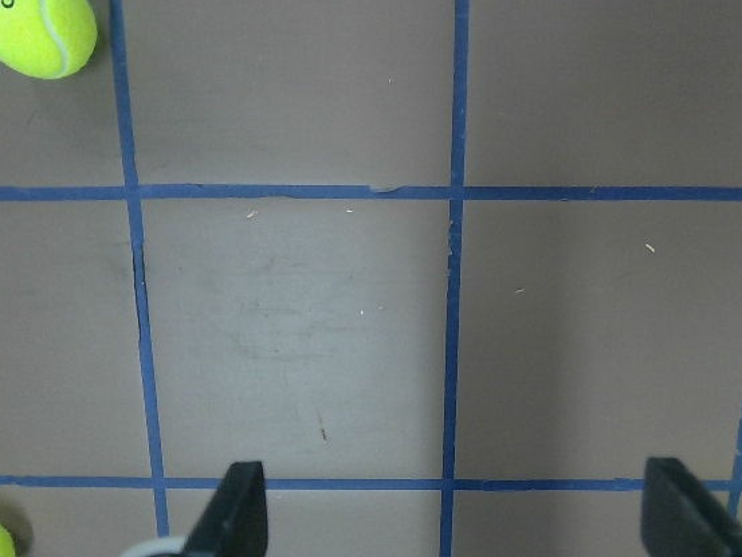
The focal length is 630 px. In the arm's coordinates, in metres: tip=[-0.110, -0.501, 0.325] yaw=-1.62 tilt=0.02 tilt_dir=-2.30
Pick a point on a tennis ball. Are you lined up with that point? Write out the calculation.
Tennis ball: pixel (43, 38)
Spot straight below the gripper: (425, 275)
Error right in the image ≈ -0.236 m
Error up in the image ≈ 0.162 m
Image right, in the arm's axes = (cos(yaw), sin(yaw)) = (cos(-1.62), sin(-1.62)) = (-0.049, -0.999)
Image up, in the arm's axes = (-sin(yaw), cos(yaw)) = (0.999, -0.049)
Move = error right · image right + error up · image up = -0.236 · (-0.049, -0.999) + 0.162 · (0.999, -0.049) = (0.173, 0.228) m
New position = tip + move = (-0.110, -0.501) + (0.173, 0.228) = (0.063, -0.273) m
Distance to move = √(0.173² + 0.228²) = 0.286 m
Lined up (within 0.02 m)? 0.286 ≥ 0.02, so no
